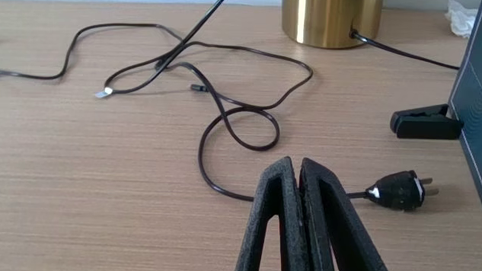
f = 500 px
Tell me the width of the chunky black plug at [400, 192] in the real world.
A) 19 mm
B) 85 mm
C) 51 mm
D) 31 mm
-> D) 31 mm
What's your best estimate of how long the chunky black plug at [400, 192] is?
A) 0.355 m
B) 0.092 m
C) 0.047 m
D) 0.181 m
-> C) 0.047 m
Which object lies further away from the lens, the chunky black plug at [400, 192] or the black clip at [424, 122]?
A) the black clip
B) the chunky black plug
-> A) the black clip
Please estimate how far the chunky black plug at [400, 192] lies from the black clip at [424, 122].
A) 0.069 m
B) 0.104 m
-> B) 0.104 m
